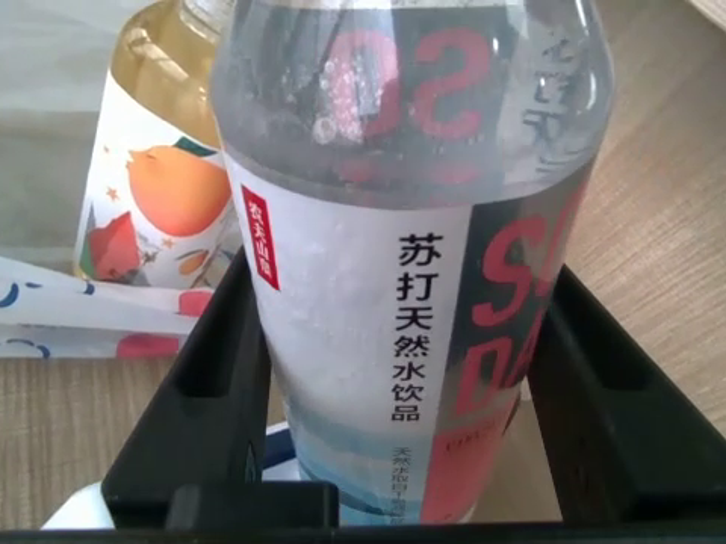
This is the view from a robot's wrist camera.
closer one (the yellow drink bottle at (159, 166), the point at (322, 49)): The point at (322, 49).
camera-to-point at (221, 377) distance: 9 cm.
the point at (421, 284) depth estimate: 7 cm.
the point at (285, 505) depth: 6 cm.
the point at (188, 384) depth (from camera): 8 cm.
